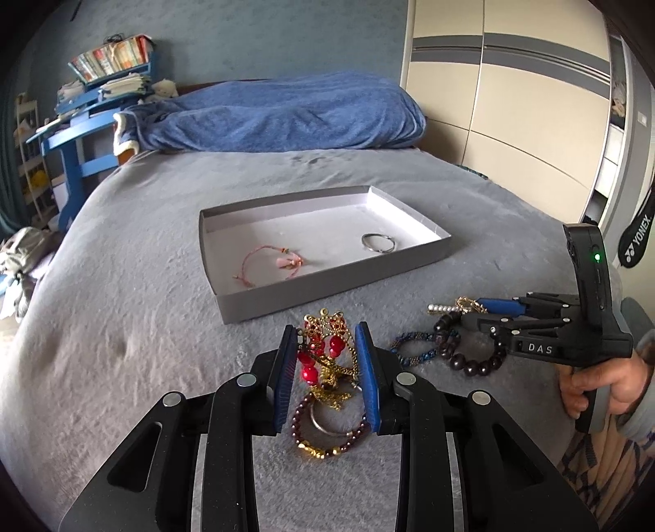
Operator: Q: distance between the spot at pixel [216, 234] and the spot at pixel [520, 339], in centimetres?
Robot: 36.5
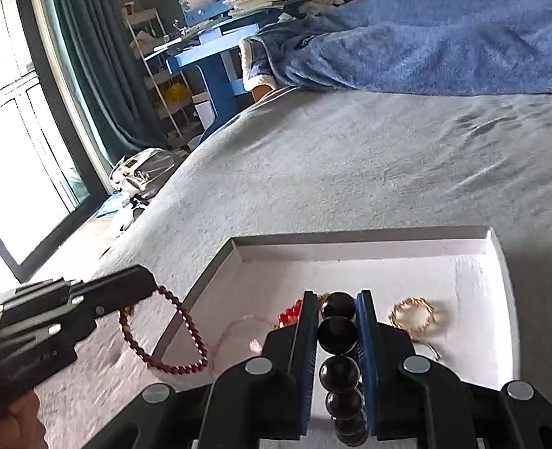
Operator: Q: distance between the spot at pixel [525, 180] and the spot at pixel [513, 27], in centimetres?
Robot: 61.2
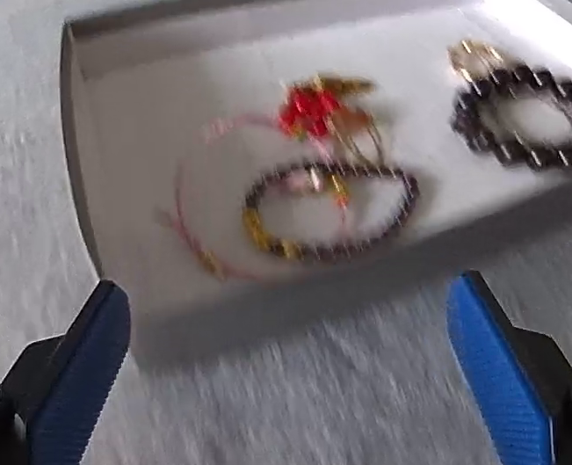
Operator: Q: distance between the spot at pixel [25, 331] and the spot at pixel [286, 200], in centimetres?
Robot: 11.1
